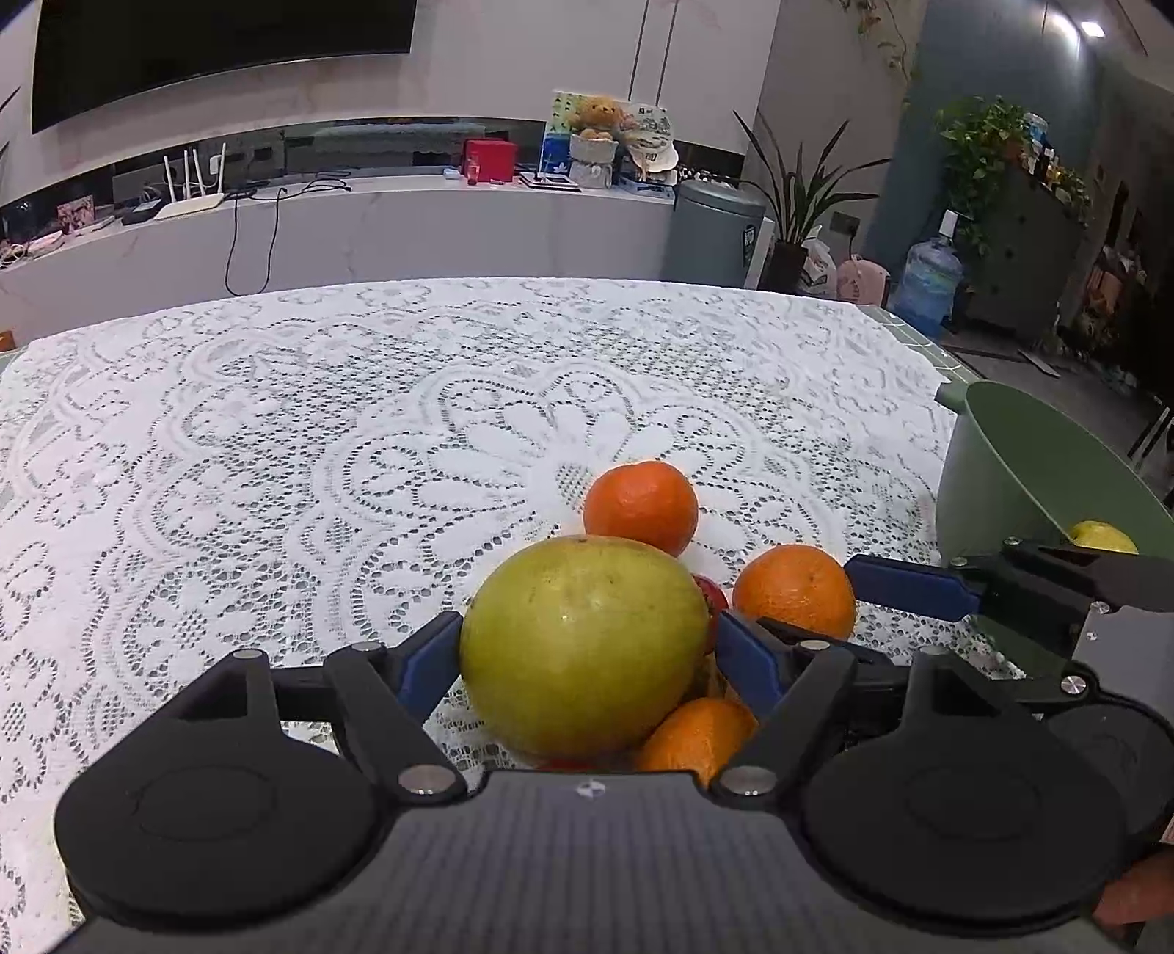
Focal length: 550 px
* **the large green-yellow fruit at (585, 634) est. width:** 6.2 centimetres
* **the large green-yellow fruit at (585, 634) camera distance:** 12.2 centimetres
